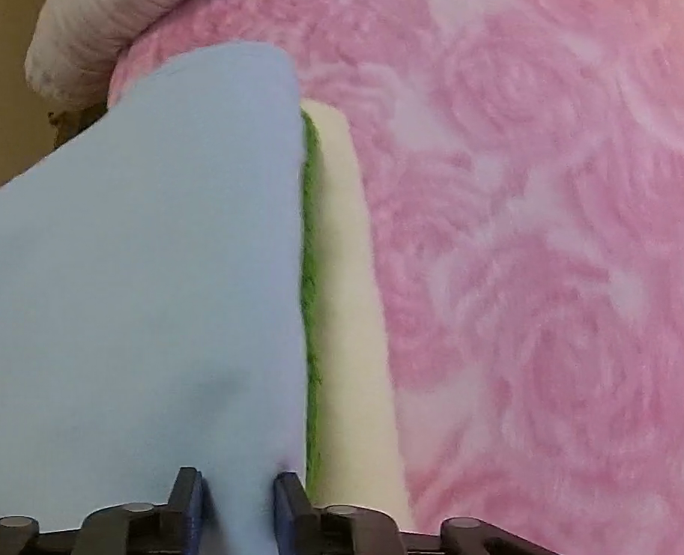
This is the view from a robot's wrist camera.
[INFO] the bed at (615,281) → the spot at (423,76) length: 213 millimeters.
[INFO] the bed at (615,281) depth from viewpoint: 286 millimeters.
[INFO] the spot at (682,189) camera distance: 288 millimeters.
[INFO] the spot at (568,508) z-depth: 240 millimeters.
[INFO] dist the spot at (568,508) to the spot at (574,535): 14 millimeters.
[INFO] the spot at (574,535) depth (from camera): 231 millimeters.
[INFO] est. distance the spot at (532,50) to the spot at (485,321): 215 millimeters.
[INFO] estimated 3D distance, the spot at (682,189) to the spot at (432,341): 183 millimeters.
